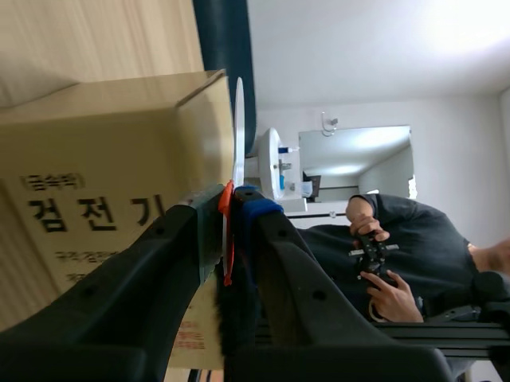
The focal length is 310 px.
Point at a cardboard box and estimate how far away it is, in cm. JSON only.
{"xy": [100, 155], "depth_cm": 13.9}
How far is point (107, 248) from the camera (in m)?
0.17
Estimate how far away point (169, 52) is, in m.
0.38
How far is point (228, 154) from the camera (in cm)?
21.0
